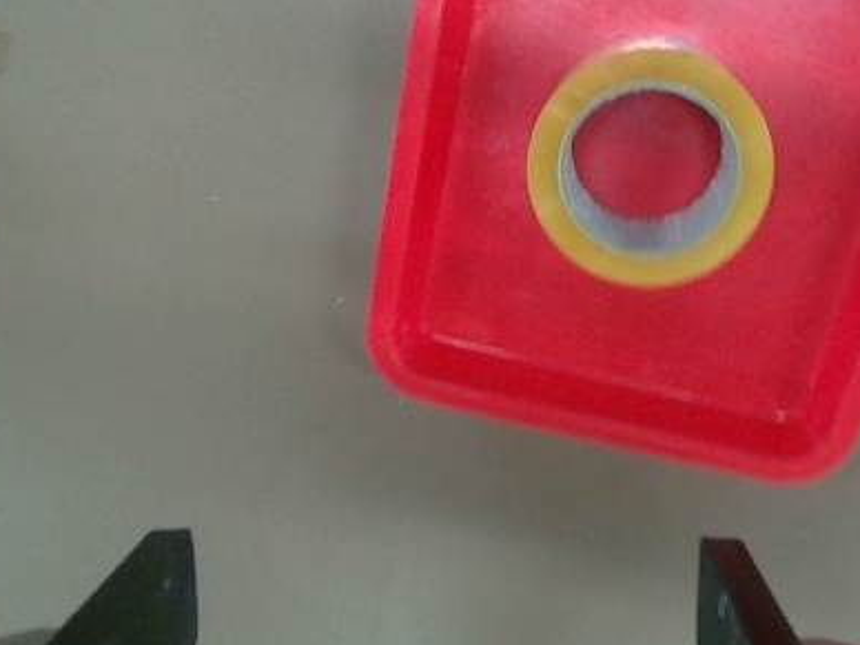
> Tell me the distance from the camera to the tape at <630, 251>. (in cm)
41.5 centimeters
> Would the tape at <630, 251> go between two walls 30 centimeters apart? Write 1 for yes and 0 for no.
1
